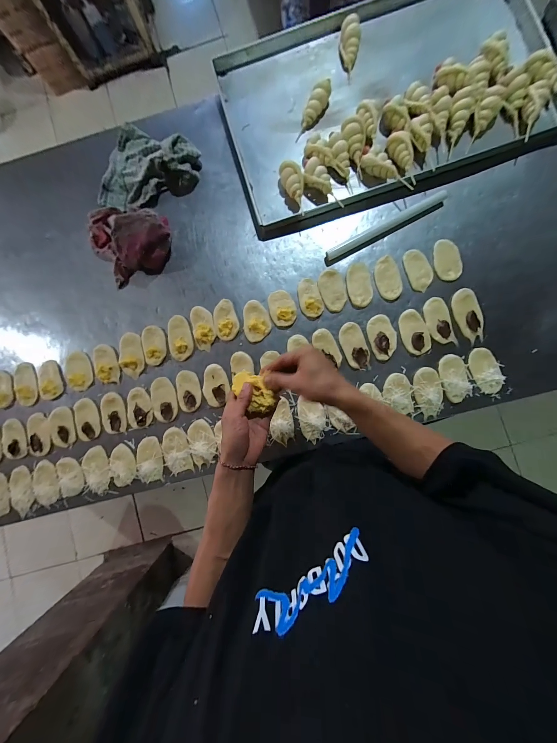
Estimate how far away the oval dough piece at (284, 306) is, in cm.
57.7
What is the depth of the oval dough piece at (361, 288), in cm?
57.8
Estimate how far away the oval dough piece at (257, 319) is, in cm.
57.8
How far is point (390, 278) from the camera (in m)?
0.568
